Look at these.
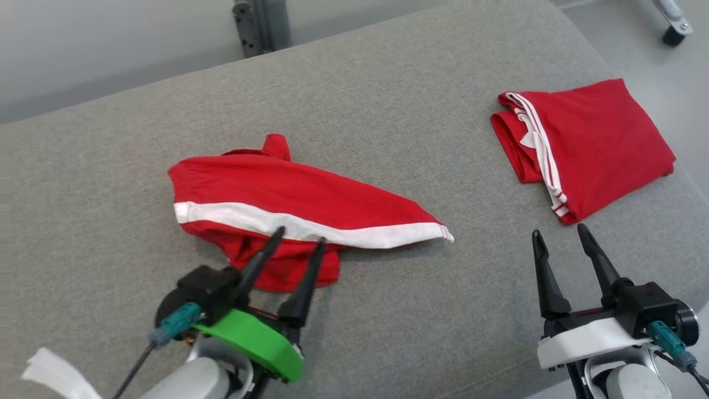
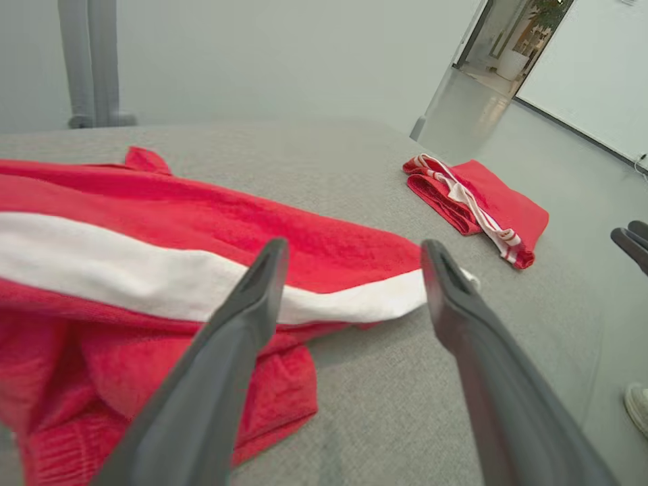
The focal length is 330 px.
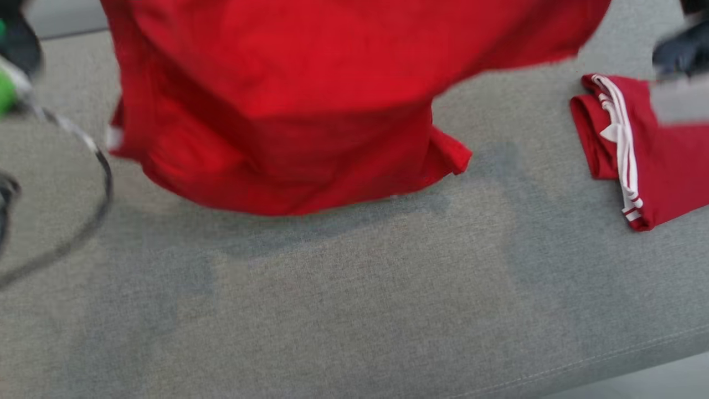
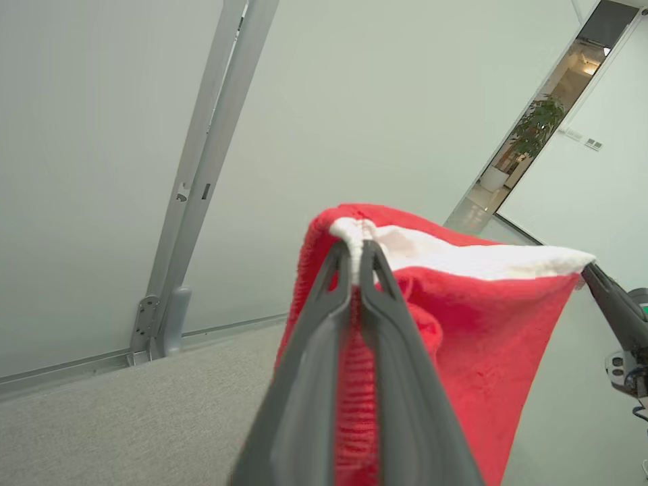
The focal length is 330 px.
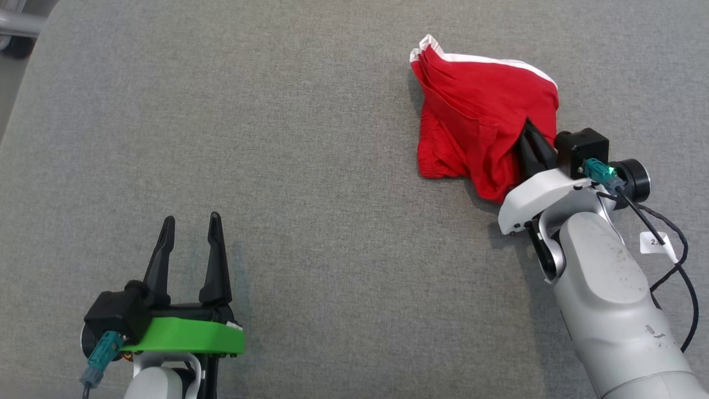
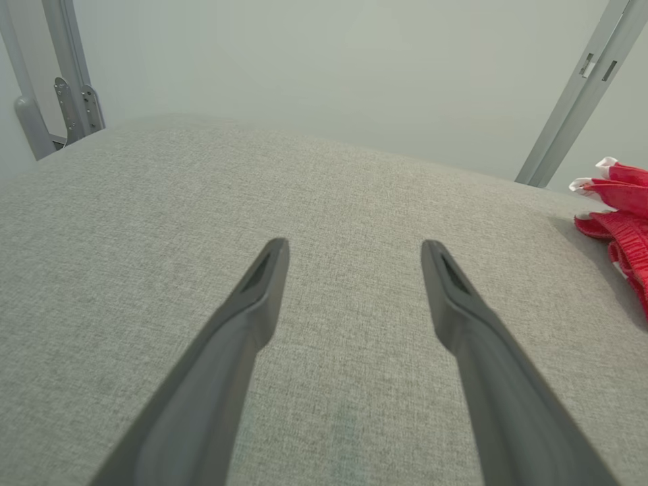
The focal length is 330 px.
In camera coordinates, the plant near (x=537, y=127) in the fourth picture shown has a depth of 125.7 inches.
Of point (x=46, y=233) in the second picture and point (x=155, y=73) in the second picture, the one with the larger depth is point (x=155, y=73) in the second picture.
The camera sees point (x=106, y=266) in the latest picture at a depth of 8.1 inches.
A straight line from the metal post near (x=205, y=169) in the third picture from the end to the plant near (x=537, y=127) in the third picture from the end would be 146.3 inches long.
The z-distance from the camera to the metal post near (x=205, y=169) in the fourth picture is 22.8 inches.
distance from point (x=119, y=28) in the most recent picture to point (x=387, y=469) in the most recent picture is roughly 33.9 inches
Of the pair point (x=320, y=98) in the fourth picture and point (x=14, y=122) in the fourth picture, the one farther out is point (x=320, y=98) in the fourth picture.
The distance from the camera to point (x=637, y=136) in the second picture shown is 95.5 inches.
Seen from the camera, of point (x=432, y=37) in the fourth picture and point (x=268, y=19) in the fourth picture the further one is point (x=432, y=37) in the fourth picture.
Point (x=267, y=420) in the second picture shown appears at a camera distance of 6.0 inches.
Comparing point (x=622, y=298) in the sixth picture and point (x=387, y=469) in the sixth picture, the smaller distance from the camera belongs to point (x=387, y=469) in the sixth picture.
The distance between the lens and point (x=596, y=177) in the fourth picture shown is 107.3 inches.
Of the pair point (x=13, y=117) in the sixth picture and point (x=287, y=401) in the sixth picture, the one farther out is point (x=13, y=117) in the sixth picture.
